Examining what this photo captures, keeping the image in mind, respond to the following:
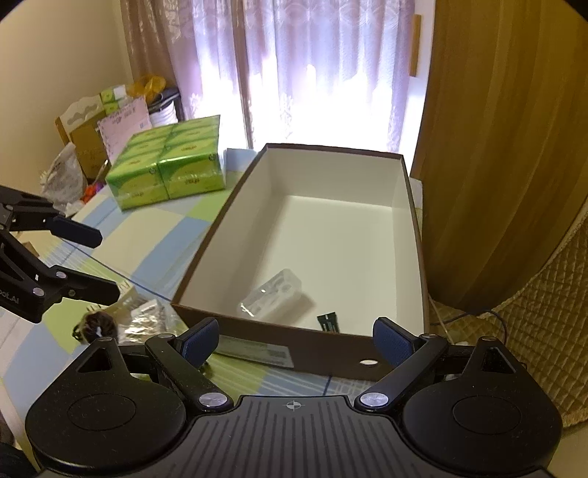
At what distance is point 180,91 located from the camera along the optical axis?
141.0 centimetres

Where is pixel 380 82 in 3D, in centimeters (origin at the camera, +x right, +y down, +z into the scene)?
(41.9, -82.1, 108.3)

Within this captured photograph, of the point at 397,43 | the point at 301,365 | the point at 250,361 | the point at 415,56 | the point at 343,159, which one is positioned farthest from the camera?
the point at 397,43

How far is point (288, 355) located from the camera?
266mm

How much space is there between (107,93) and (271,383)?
1648 mm

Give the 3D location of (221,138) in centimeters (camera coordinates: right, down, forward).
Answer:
(-16.3, -26.4, 57.6)

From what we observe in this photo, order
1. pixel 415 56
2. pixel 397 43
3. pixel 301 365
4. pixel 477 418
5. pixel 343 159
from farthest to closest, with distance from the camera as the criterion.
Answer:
pixel 397 43 → pixel 415 56 → pixel 343 159 → pixel 301 365 → pixel 477 418

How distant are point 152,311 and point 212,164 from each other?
31.0 cm

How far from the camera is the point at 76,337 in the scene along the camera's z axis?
1.035 feet

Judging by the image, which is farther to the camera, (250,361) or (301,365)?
(250,361)

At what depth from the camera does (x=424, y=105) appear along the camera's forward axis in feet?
1.458

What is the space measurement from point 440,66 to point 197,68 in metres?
1.429

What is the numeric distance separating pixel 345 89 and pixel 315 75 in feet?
0.562

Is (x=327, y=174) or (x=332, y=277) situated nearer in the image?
(x=332, y=277)

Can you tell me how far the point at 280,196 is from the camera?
1.732 ft

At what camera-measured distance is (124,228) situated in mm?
500

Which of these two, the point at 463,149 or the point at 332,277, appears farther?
the point at 463,149

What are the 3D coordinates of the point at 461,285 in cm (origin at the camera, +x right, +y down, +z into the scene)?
(52.0, 9.8, 73.5)

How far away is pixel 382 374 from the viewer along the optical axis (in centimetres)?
26.6

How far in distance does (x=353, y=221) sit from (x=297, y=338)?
29.6 cm

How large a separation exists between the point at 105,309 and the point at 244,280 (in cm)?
21.2

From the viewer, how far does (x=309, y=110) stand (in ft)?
4.327

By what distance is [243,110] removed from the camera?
4.577ft
